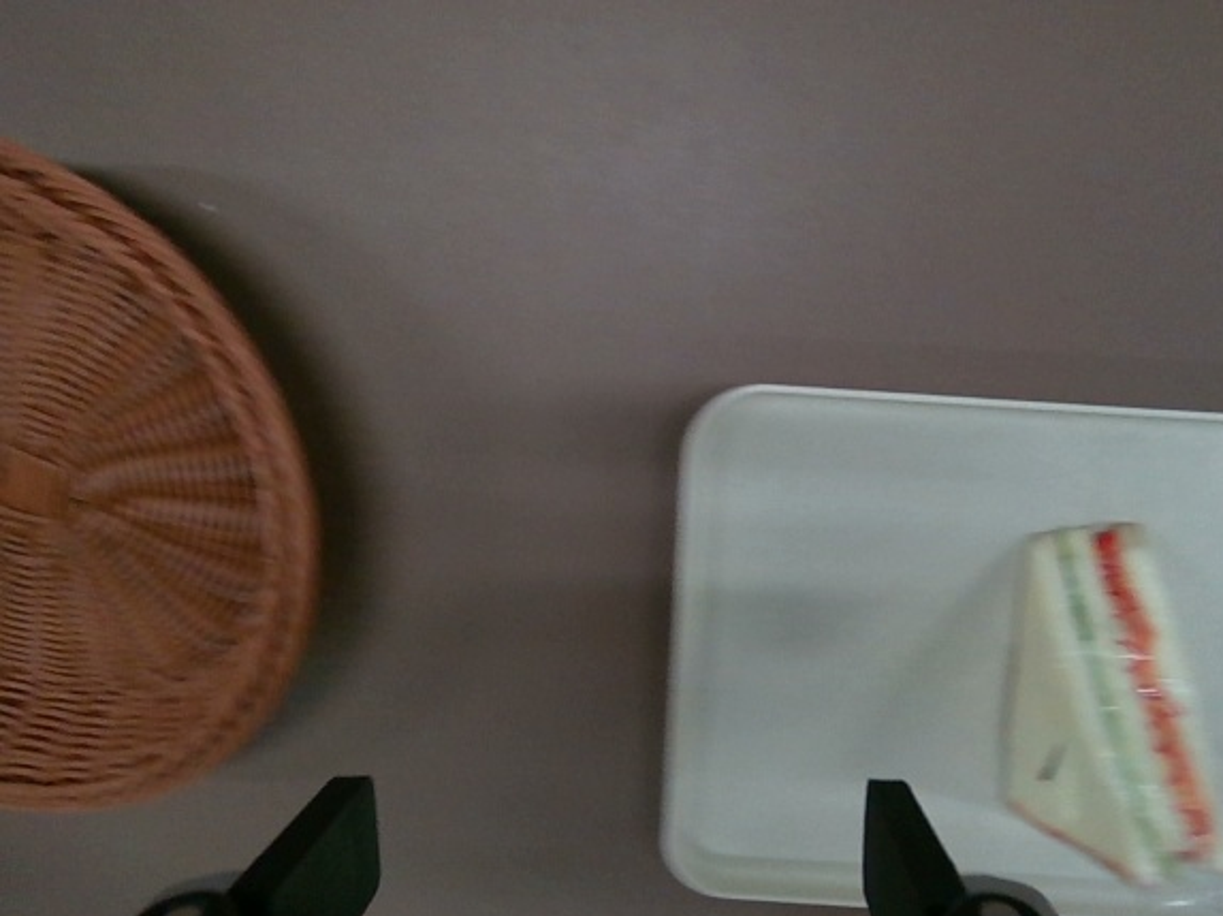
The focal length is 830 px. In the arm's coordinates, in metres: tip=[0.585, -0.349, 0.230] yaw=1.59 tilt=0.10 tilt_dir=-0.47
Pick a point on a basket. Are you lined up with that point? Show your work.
Basket: pixel (159, 522)
Spot straight below the gripper: (682, 512)
Offset right in the image ≈ -0.241 m
Offset up in the image ≈ 0.000 m
Image right, in the arm's axes = (cos(yaw), sin(yaw)) = (cos(1.59), sin(1.59)) = (-0.019, 1.000)
Image up, in the arm's axes = (-sin(yaw), cos(yaw)) = (-1.000, -0.019)
Move = offset right · image right + offset up · image up = -0.241 · (-0.019, 1.000) + 0.000 · (-1.000, -0.019) = (0.005, -0.241) m
Goal = tip + move = (0.585, -0.349) + (0.005, -0.241) = (0.590, -0.590) m
Distance to move = √(0.005² + (-0.241)²) = 0.241 m
Lined up (within 0.02 m)? 0.241 ≥ 0.02, so no
